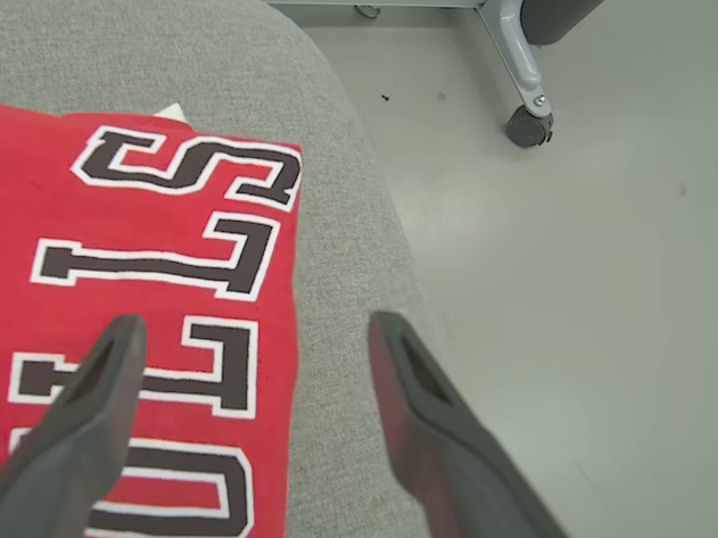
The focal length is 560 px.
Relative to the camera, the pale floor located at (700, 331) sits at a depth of 87.0 cm.
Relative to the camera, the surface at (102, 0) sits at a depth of 24.1 cm.
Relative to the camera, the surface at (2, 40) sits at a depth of 20.4 cm.
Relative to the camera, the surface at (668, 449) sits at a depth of 77.2 cm.
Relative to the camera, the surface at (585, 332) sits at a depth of 78.8 cm.
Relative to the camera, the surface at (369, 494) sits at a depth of 21.5 cm.
